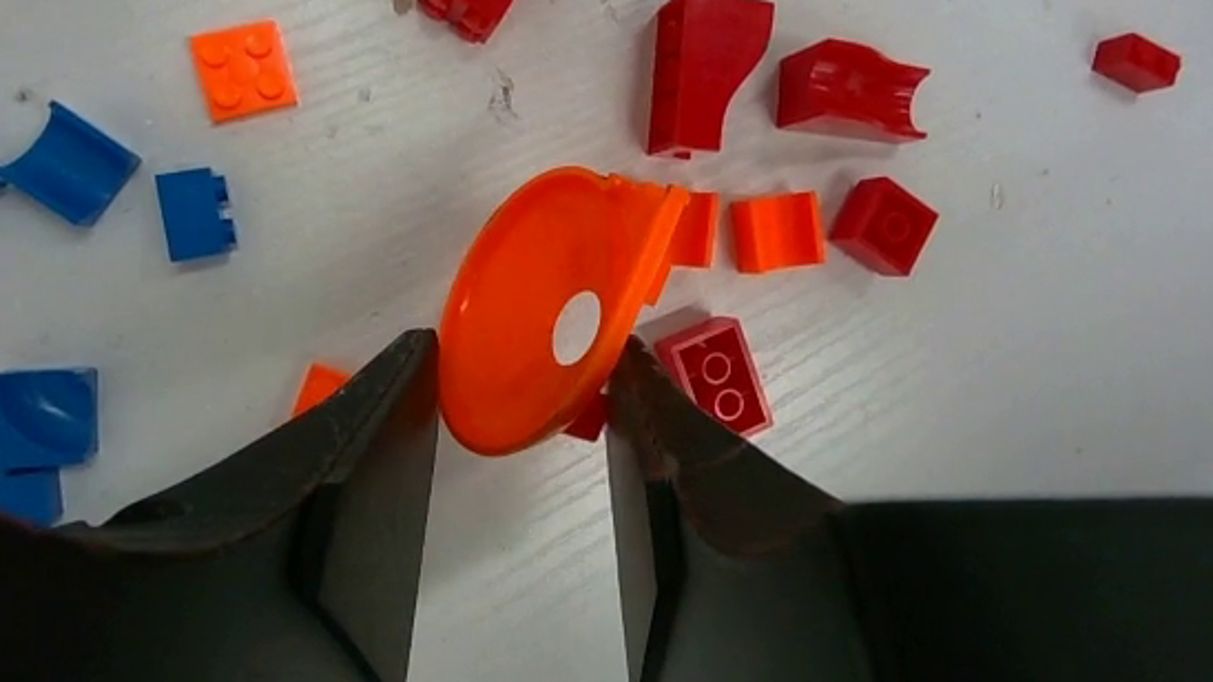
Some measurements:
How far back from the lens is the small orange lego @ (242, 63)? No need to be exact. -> I'd estimate 16 centimetres.
